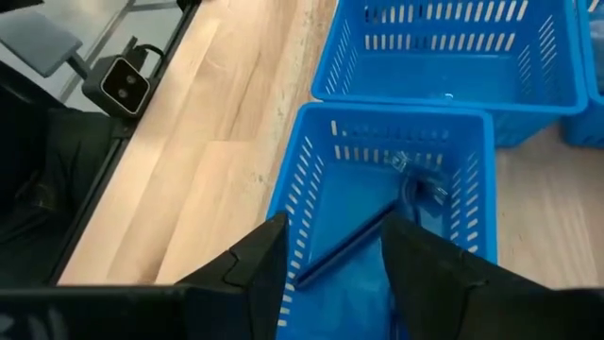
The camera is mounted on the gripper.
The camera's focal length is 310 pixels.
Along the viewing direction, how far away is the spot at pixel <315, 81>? 205 mm
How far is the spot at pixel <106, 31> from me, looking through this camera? 2062 mm
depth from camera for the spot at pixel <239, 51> 329 mm
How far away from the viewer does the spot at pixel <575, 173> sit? 195 mm
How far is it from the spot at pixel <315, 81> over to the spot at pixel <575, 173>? 179 mm
